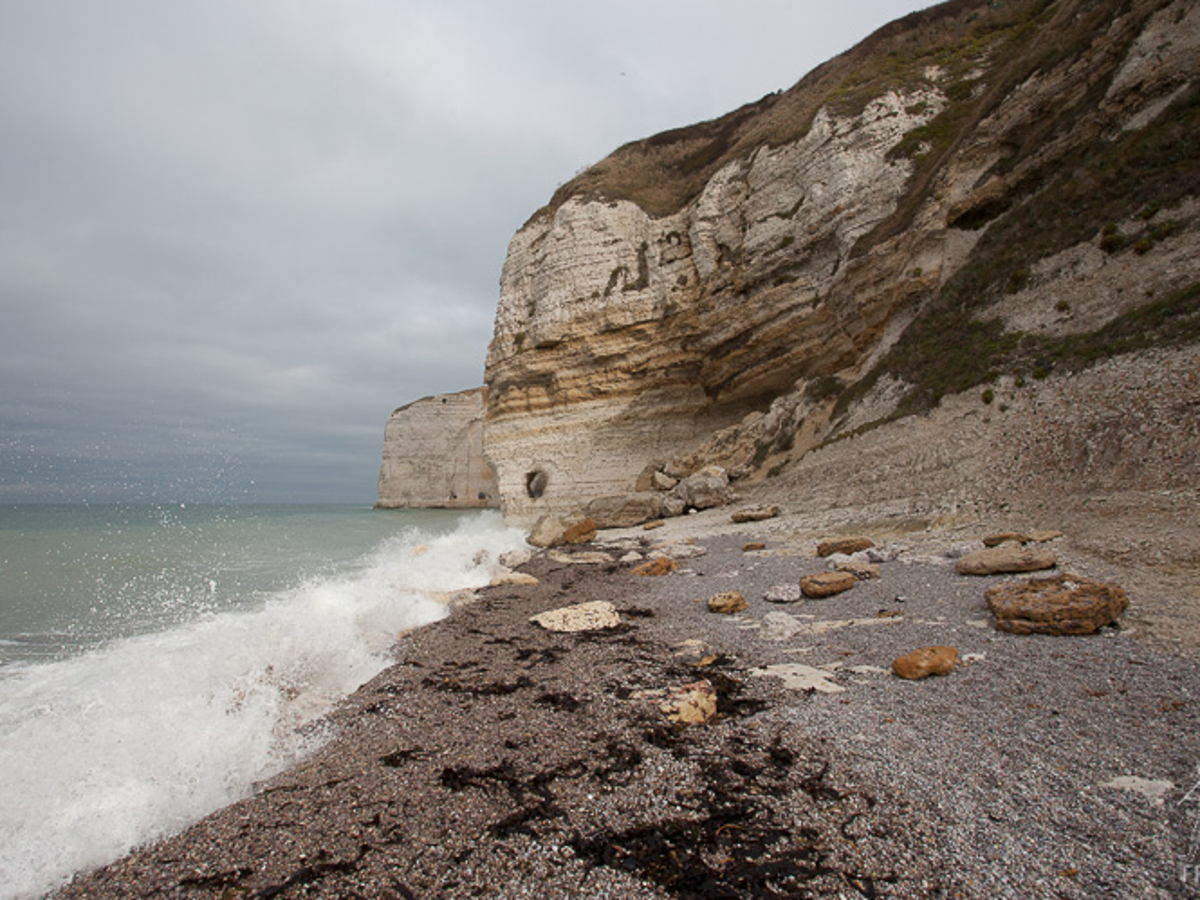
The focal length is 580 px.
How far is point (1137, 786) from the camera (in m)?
2.44
